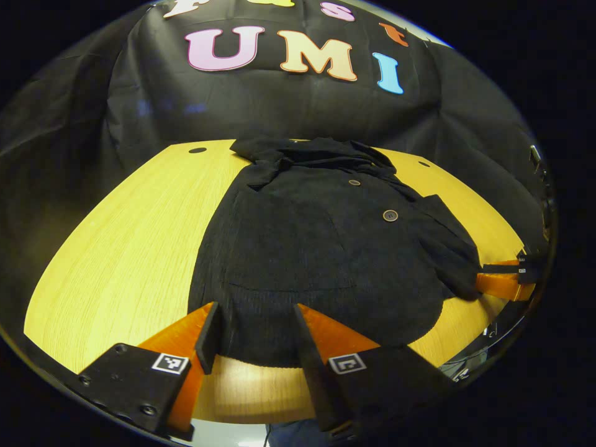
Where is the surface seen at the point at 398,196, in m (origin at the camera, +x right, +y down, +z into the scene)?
(0.165, -0.048, 0.287)

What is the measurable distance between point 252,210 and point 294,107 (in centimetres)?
64.7

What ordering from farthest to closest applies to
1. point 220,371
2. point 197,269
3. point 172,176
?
point 172,176, point 197,269, point 220,371

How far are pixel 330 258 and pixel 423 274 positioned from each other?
0.108 metres

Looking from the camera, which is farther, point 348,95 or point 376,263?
point 348,95

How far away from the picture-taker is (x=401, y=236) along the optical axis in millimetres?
213

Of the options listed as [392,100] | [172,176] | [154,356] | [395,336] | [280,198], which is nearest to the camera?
[154,356]

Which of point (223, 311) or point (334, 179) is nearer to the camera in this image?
point (223, 311)

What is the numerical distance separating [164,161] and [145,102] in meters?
0.475

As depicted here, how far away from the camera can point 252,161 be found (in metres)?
0.355

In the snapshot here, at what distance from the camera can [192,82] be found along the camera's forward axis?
46.4cm

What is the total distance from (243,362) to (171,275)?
10.8cm

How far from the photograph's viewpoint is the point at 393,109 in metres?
0.632

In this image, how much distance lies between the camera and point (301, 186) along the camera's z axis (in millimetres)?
288

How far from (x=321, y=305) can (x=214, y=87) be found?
794mm

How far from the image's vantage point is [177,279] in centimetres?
14.5

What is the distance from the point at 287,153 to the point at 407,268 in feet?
0.896

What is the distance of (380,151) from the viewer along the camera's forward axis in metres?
0.636

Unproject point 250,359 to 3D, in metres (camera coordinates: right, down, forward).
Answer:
(-0.027, 0.108, 0.103)

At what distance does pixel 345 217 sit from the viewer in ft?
0.772

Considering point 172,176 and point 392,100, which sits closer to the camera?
point 172,176

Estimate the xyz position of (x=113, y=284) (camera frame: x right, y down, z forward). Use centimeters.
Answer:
(-17.3, 6.9, 11.7)

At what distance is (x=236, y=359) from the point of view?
0.102m
